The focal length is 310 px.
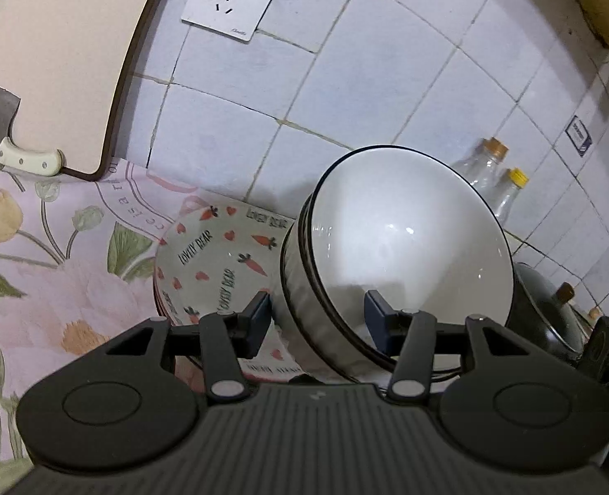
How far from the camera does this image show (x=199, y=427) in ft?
0.17

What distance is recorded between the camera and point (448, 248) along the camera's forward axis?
17.1cm

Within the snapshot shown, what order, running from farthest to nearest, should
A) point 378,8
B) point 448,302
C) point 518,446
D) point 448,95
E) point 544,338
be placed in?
1. point 544,338
2. point 448,95
3. point 378,8
4. point 448,302
5. point 518,446

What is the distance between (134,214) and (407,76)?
37.1cm

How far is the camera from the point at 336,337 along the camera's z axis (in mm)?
109

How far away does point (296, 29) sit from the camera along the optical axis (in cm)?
28.1

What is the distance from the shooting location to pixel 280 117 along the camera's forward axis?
1.173 feet

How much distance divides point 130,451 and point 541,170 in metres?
0.67

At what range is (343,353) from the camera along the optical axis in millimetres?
110

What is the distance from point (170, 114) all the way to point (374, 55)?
0.26 metres

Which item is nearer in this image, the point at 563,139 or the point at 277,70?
the point at 277,70

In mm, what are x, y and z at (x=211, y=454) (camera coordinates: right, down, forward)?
(-17, 37, 44)

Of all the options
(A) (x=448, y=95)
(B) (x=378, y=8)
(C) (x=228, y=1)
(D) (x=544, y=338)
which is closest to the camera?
(C) (x=228, y=1)

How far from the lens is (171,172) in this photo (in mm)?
387

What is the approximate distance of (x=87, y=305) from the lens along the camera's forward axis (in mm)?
216

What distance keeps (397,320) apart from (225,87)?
0.33 m

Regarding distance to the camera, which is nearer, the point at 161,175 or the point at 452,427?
the point at 452,427

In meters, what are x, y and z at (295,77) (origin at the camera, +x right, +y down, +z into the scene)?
(-0.012, -0.199, 0.323)

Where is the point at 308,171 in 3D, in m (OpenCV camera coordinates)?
(0.005, -0.105, 0.416)

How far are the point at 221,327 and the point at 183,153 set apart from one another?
1.128 ft

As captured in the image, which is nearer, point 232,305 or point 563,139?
point 232,305

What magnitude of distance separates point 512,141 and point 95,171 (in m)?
0.62

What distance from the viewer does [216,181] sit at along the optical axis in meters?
0.41
